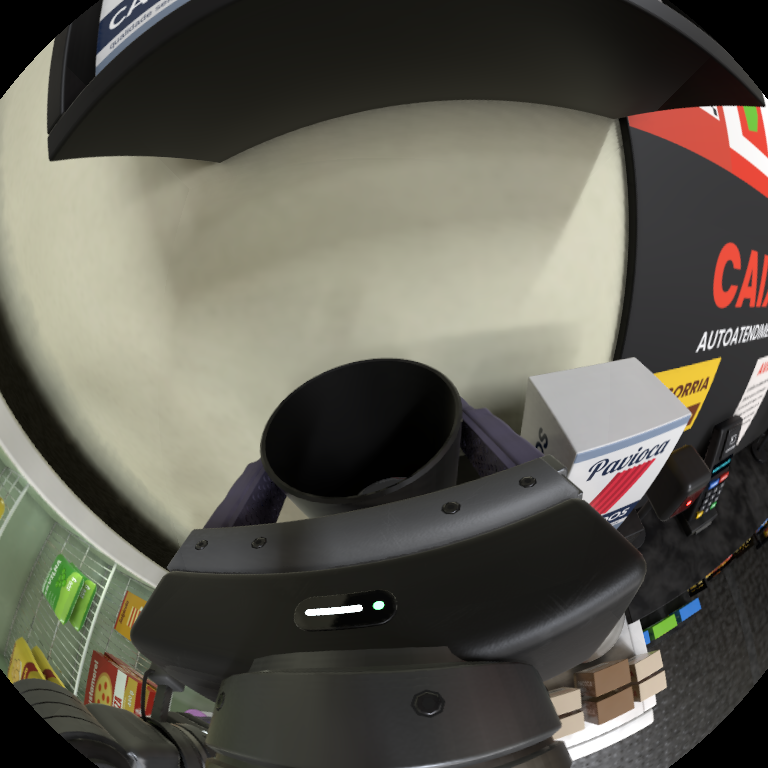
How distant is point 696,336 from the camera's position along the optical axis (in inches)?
7.78

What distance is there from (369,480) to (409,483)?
0.454ft

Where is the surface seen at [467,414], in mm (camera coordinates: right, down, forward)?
(42, 15, 140)

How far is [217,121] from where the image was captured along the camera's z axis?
0.087 meters

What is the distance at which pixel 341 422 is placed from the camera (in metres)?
0.198

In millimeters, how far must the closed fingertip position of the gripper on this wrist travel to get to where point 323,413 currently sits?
32

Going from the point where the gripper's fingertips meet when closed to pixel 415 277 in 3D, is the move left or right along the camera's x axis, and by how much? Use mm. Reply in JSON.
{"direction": "right", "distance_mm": 34}

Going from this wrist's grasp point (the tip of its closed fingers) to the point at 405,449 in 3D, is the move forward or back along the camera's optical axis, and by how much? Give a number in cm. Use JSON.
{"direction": "forward", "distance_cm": 3.1}

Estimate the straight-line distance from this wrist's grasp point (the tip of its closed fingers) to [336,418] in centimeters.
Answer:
2.6

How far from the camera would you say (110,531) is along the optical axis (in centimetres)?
32.5

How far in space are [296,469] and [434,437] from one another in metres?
0.090

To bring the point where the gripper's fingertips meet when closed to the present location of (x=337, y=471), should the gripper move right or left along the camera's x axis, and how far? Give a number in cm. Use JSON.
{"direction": "left", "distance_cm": 2.4}

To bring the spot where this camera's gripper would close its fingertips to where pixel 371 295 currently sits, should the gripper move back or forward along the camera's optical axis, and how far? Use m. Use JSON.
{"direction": "forward", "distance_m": 0.035}

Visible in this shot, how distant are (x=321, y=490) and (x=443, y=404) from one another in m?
0.103

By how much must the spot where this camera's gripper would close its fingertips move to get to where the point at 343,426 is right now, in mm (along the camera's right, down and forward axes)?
(-18, -1, 17)

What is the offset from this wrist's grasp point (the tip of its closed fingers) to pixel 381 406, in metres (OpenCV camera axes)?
(0.009, -0.016, 0.015)

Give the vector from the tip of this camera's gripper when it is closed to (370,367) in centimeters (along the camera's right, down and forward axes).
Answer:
(0.2, -4.2, 0.0)

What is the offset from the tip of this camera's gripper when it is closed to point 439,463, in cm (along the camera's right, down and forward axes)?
(3.2, 0.0, -7.5)

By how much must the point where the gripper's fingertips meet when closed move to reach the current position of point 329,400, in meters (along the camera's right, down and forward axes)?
(-0.025, -0.020, 0.005)

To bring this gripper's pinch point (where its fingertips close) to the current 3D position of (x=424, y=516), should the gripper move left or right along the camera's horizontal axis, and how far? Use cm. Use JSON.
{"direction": "right", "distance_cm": 2.0}
